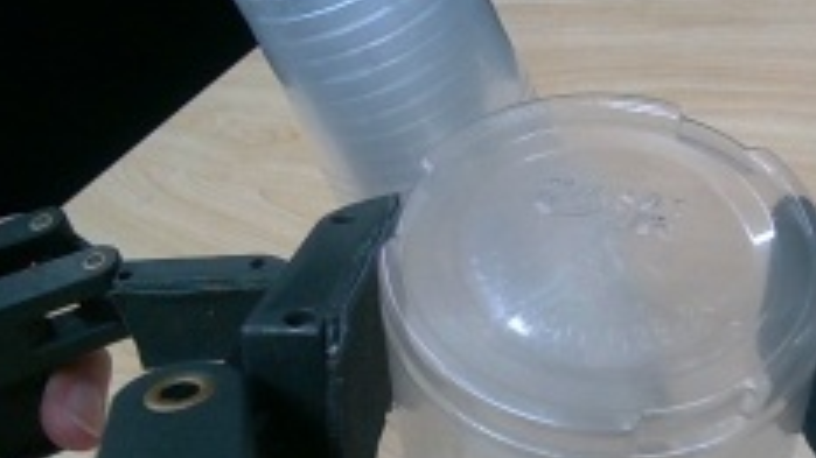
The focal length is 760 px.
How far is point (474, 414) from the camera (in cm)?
7.6
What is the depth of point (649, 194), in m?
0.091
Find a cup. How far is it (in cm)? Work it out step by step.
Location: (607, 267)
Opposite edges: (393, 370), (810, 370)
Span in pixels = 810 - 393 = 417 px
Physical span ~ 4.3 cm
Distance from the camera = focal length * physical span / span in pixels = 760 * 4.3 / 417 = 7.8 cm
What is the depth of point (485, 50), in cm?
17.2
